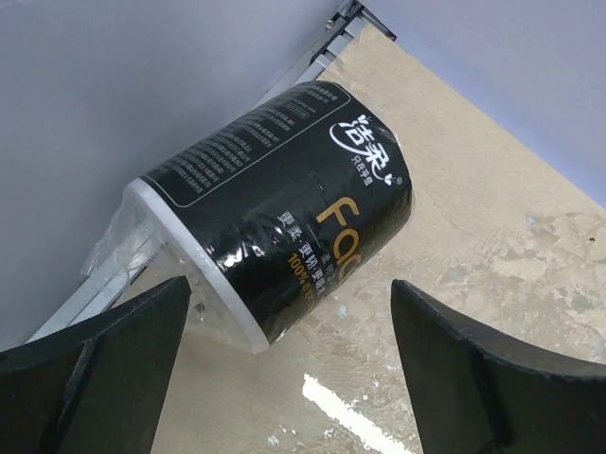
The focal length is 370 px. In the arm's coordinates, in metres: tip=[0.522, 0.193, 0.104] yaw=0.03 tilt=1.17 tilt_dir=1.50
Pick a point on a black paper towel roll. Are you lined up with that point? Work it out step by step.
Black paper towel roll: pixel (283, 208)
Going straight down, the gripper lands at: (288, 290)
Error right in the picture: about -0.005 m
Error up in the picture: about 0.030 m
Picture right, in the arm's axes = (cos(yaw), sin(yaw)) = (cos(0.03), sin(0.03)) = (1.000, 0.030)
Picture up, in the arm's axes = (-sin(yaw), cos(yaw)) = (-0.030, 1.000)
Move = error right * picture right + error up * picture up = -0.005 * (1.000, 0.030) + 0.030 * (-0.030, 1.000) = (-0.006, 0.030) m
Goal = tip + move = (0.522, 0.193) + (-0.006, 0.030) = (0.516, 0.223) m
Length of the move = sqrt((-0.006)^2 + 0.030^2) = 0.031 m
Lined up (within 0.02 m)? 0.031 >= 0.02, so no
